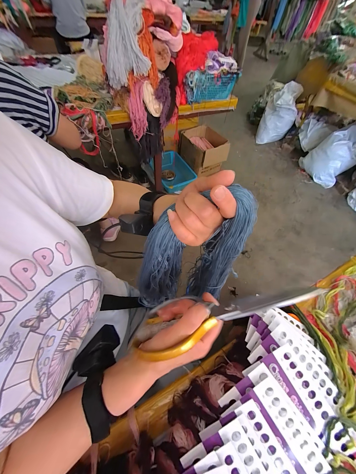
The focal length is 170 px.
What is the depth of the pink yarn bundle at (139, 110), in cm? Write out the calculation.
Edge pixels: (135, 81), (139, 139)
Real size ≈ 27.8 cm
Size in pixels = √((139 − 135)² + (139 − 81)²) = 58 px
Distance = focal length × real size ÷ size in pixels = 170 × 27.8 ÷ 58 = 81.5 cm
